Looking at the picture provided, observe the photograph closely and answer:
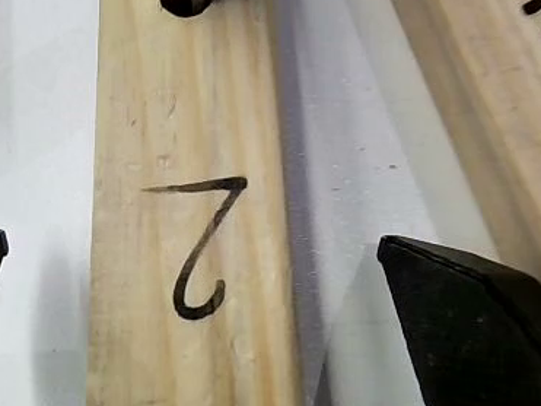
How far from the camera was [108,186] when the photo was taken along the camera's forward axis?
0.087m

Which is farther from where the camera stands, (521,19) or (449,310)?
(521,19)

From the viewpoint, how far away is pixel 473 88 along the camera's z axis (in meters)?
0.103

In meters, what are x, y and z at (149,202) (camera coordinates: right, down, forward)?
(-0.025, 0.000, 0.089)

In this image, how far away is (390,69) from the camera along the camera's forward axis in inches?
5.25

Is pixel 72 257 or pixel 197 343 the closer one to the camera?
pixel 197 343

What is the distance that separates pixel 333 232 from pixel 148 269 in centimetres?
5.4

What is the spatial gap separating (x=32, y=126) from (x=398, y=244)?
10.5cm

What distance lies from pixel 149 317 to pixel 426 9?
9.5cm

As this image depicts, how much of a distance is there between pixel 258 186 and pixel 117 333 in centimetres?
4.0

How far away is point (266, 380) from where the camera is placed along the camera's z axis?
81mm

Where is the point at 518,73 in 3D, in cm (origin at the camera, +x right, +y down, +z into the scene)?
(5.2, -2.7, 10.4)

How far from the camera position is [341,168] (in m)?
0.126

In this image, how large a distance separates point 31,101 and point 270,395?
0.107 m

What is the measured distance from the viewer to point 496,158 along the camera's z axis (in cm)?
10.1

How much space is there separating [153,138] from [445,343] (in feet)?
0.218

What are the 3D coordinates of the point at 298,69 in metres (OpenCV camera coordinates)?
(0.008, -0.039, 0.133)

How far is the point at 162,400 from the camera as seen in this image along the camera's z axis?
0.079 m

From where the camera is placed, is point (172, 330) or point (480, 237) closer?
point (172, 330)

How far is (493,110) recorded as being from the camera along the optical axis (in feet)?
0.331

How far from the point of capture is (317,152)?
0.417 feet
